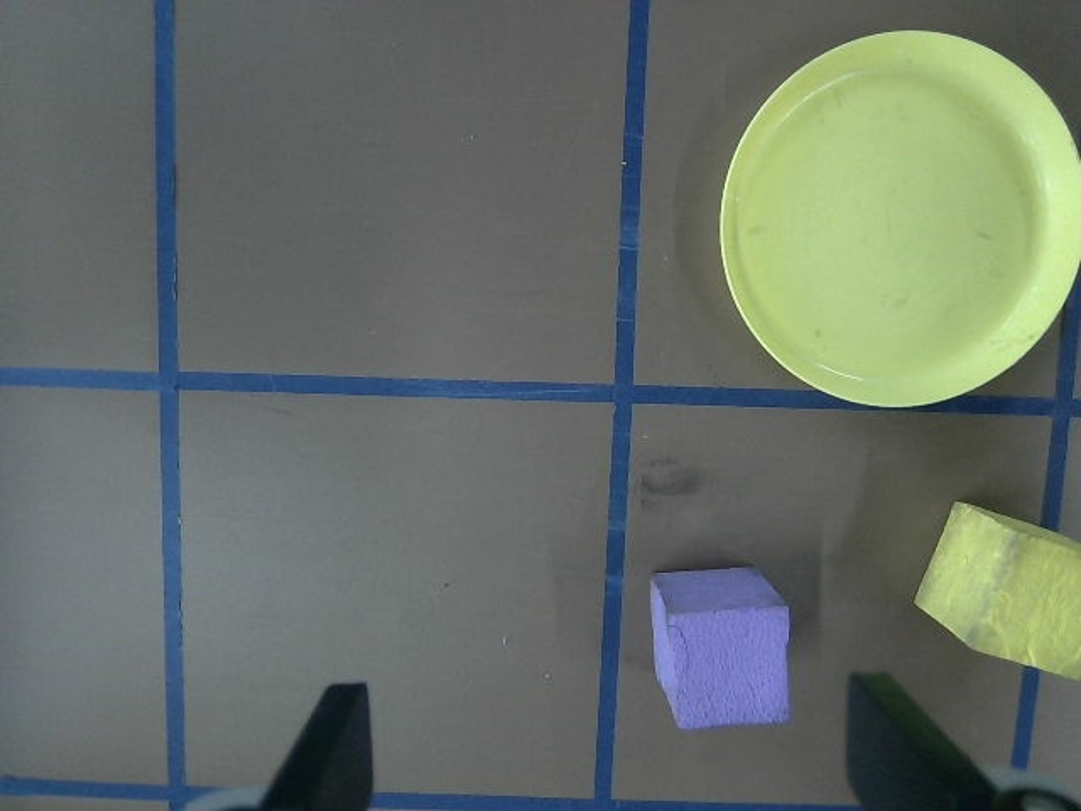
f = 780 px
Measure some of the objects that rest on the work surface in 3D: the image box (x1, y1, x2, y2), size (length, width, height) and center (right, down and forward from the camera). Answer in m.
- purple cube: [650, 568, 789, 728], [0.062, 0.060, 0.065], [0.088, 0.119, 0.403] m

